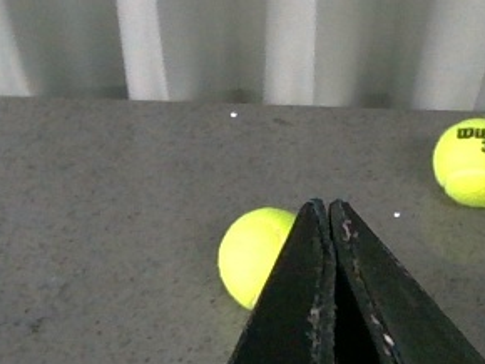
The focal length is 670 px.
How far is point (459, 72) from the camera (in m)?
0.617
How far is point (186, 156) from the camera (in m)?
0.581
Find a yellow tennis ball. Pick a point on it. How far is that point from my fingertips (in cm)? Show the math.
Where the fingertips would meet: pixel (310, 227), depth ≈ 10.2 cm
Yellow tennis ball: pixel (480, 161), depth ≈ 49.9 cm
Ahead = object depth - fingertip depth = 49.9 - 10.2 = 39.7 cm
Right of the fingertips ≈ 16.3 cm
Down from the fingertips ≈ 3.4 cm
Straight-line distance = √(ahead² + right² + down²) = √(39.7² + 16.3² + 3.4²) = 43.1 cm
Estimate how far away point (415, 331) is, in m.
0.072
